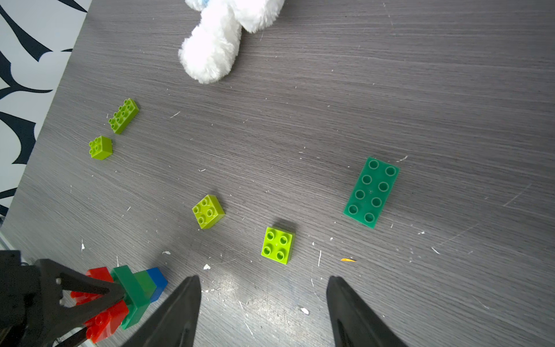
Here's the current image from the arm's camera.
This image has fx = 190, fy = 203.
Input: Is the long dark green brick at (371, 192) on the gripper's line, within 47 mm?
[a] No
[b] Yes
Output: a
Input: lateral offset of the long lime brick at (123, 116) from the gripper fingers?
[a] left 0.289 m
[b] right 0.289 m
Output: a
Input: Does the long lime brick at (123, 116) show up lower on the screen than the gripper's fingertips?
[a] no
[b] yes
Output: a
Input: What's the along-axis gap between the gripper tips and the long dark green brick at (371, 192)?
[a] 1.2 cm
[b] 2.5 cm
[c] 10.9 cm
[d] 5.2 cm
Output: c
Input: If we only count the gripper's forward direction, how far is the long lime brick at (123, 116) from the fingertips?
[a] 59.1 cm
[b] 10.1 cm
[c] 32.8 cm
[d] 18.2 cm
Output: c
